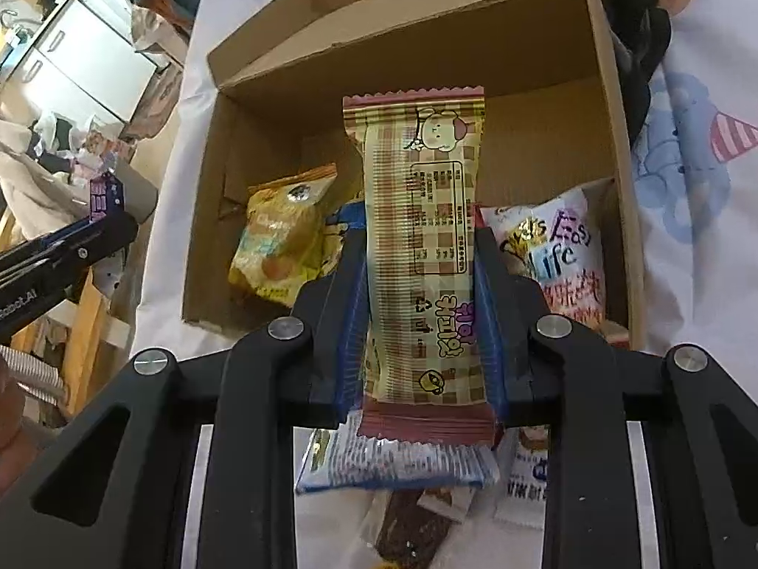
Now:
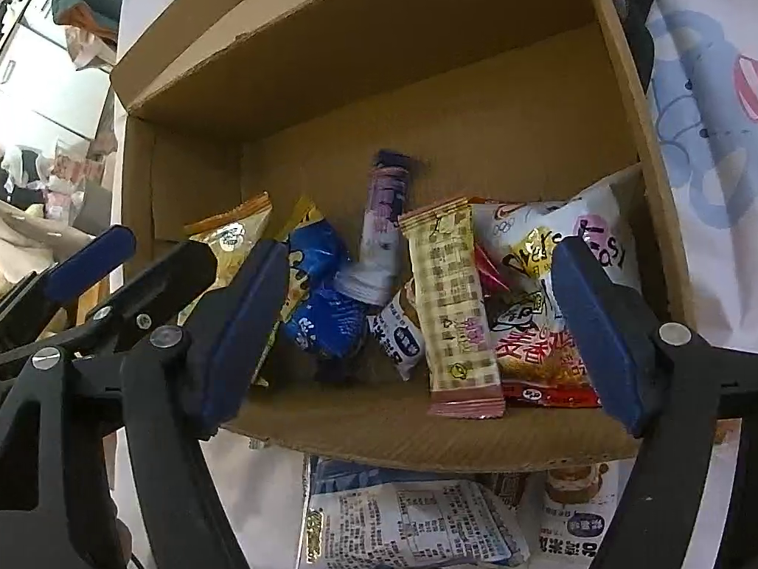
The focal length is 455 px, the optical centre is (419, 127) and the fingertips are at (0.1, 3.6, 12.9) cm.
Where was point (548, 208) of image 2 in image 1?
[536, 204]
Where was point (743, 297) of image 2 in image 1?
[696, 297]
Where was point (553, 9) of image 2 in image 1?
[573, 61]
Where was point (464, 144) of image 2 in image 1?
[485, 158]
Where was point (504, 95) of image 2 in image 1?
[524, 124]
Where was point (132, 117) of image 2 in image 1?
[222, 95]
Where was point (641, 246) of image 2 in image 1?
[612, 238]
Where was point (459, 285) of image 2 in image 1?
[464, 258]
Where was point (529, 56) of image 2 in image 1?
[549, 96]
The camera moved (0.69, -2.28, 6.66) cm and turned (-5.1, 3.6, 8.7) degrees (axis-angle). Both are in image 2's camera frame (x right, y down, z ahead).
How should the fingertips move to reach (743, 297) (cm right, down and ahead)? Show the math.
Match in image 1: (696, 297)
Lens distortion: too large to triangulate
Depth by eye: about 15.2 cm
Right of the camera: about 14.3 cm
Down from the camera: about 7.4 cm
From the fingertips = (right, down, depth) - fingertips = (14.3, 7.4, 15.2) - (0.1, 3.6, 12.9) = (14.2, 3.8, 2.3) cm
Between the fingers? no
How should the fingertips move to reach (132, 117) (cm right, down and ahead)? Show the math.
Match in image 1: (222, 95)
Lens distortion: too large to triangulate
Depth by eye: about 25.4 cm
Right of the camera: about -18.7 cm
Down from the camera: about -0.6 cm
From the fingertips = (right, down, depth) - fingertips = (-18.7, -0.6, 25.4) - (0.1, 3.6, 12.9) = (-18.8, -4.2, 12.5) cm
Between the fingers? no
